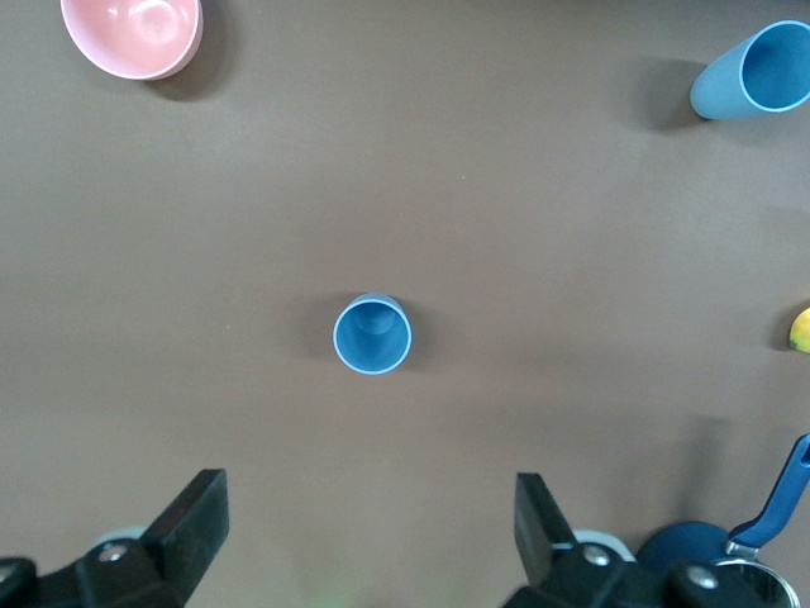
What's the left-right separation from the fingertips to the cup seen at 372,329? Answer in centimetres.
Best guess: 2.8 centimetres left.
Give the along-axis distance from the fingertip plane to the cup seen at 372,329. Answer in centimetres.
About 43.7 centimetres, forward only.
